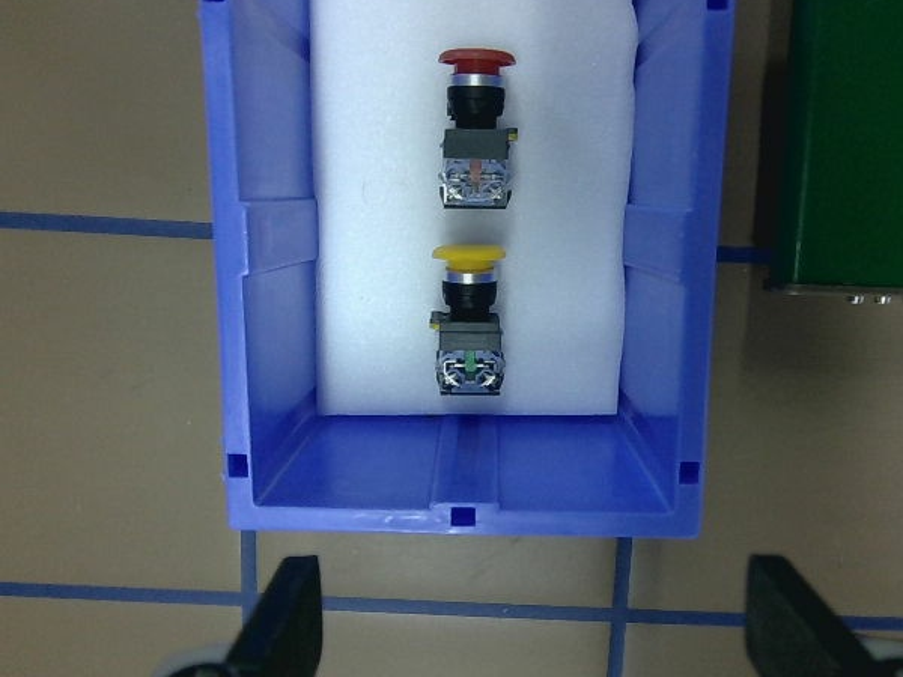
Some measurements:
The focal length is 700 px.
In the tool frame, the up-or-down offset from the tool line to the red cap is 16.1 centimetres up.
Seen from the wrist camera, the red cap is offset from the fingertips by 1.5 centimetres left.
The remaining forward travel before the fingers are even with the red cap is 19.6 centimetres.
